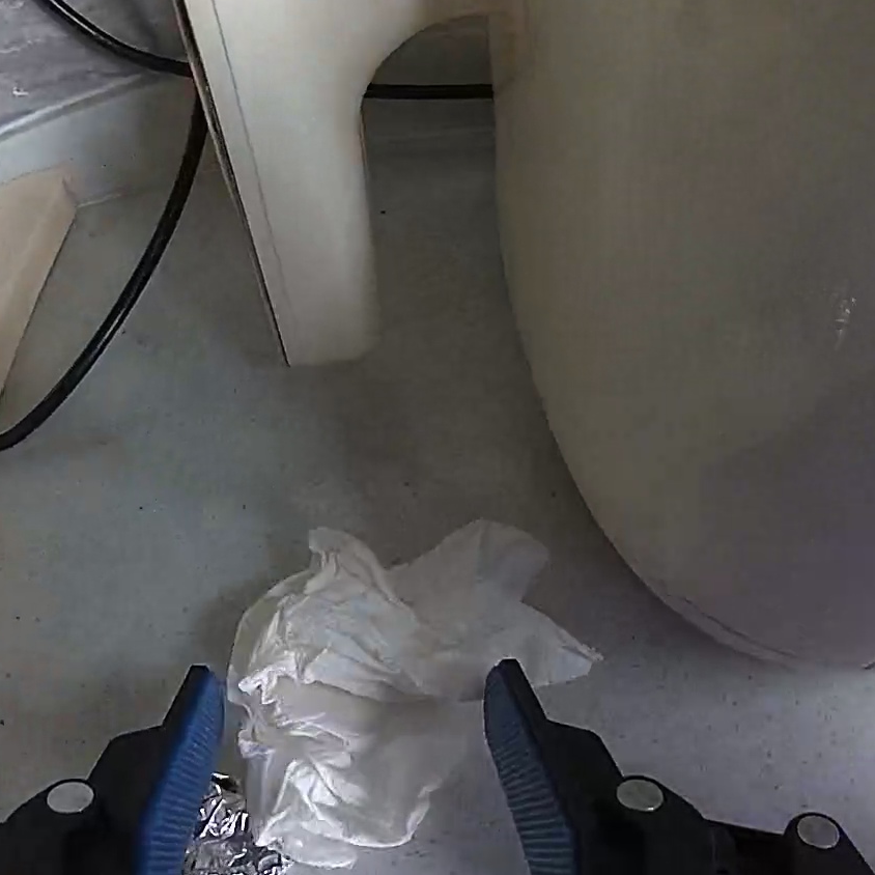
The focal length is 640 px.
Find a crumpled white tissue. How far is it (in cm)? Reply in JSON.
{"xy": [366, 682], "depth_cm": 12.7}
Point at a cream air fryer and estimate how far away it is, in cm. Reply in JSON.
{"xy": [817, 214], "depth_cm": 4.2}
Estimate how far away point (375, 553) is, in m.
0.154
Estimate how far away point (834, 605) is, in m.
0.081
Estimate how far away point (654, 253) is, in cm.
7.0
